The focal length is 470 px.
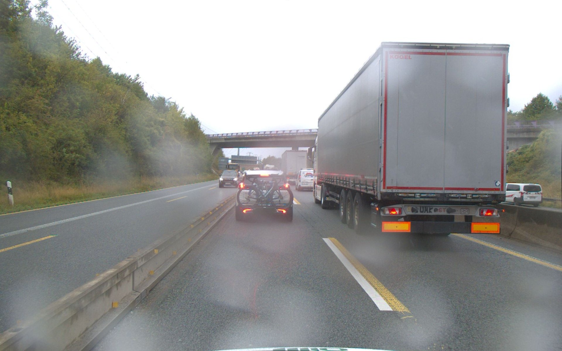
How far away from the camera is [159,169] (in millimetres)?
54022

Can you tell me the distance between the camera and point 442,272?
24.3 feet

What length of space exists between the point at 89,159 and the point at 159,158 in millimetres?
18065

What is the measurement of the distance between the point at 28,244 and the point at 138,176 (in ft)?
123

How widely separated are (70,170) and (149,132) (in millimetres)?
24817

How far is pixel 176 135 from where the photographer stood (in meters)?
74.1

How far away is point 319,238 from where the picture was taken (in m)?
10.9

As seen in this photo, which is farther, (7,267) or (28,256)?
(28,256)

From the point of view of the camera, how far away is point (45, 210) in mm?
17282

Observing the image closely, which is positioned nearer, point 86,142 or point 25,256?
point 25,256

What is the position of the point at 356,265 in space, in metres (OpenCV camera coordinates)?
(1.18, 1.48, 7.90)

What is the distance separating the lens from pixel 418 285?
21.4ft

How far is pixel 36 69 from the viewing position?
116 feet

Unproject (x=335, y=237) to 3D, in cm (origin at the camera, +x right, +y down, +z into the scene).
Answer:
(119, 147, 1124)

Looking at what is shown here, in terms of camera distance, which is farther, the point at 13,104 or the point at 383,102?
the point at 13,104

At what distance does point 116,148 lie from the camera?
37.9 m

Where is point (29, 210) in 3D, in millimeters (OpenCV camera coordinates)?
(-9304, 1323, 17178)

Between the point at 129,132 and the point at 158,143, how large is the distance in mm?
12325

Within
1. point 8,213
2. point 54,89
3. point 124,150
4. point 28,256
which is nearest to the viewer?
point 28,256

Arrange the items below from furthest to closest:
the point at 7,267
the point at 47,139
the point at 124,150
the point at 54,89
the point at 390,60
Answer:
the point at 124,150 > the point at 54,89 > the point at 47,139 > the point at 390,60 > the point at 7,267

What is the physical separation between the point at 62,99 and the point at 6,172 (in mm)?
12827

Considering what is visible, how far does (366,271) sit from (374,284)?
87 centimetres

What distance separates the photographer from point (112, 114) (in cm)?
4281
